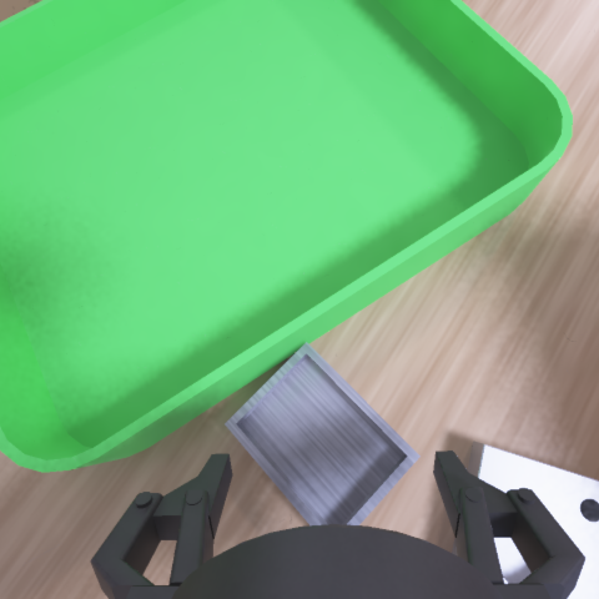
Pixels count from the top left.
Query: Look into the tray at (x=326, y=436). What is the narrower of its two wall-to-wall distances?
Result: 4.4 centimeters
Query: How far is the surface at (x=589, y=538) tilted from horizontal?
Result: 0 degrees
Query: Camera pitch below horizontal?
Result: 72 degrees
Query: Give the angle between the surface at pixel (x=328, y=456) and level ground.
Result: 0 degrees
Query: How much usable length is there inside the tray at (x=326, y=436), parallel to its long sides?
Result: 6.1 centimeters
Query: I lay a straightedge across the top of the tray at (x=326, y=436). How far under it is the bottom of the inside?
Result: 0.8 centimeters
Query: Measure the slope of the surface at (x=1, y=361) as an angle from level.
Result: 90 degrees
